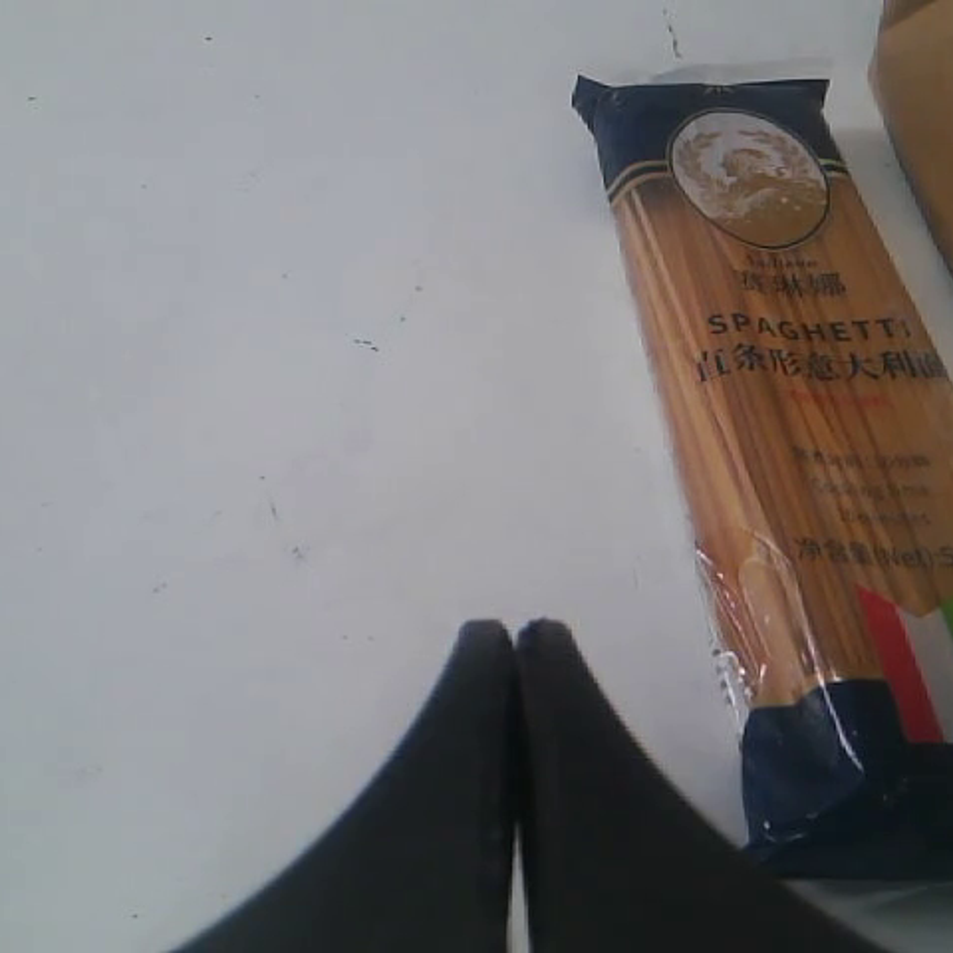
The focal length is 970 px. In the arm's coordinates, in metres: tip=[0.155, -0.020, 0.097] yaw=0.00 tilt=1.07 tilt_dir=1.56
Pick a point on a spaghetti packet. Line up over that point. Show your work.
Spaghetti packet: pixel (936, 735)
Spot straight below the gripper: (485, 939)
Error right in the picture ≈ 0.071 m
Error up in the picture ≈ 0.013 m
Picture right, in the arm's axes = (cos(yaw), sin(yaw)) = (cos(0.00), sin(0.00)) = (1.000, 0.000)
Picture up, in the arm's axes = (-sin(yaw), cos(yaw)) = (0.000, 1.000)
Move = error right * picture right + error up * picture up = 0.071 * (1.000, 0.000) + 0.013 * (0.000, 1.000) = (0.071, 0.013) m
New position = tip + move = (0.155, -0.020) + (0.071, 0.013) = (0.226, -0.007) m
Distance to move = sqrt(0.071^2 + 0.013^2) = 0.072 m
Lined up already (within 0.02 m)? 0.072 >= 0.02, so no
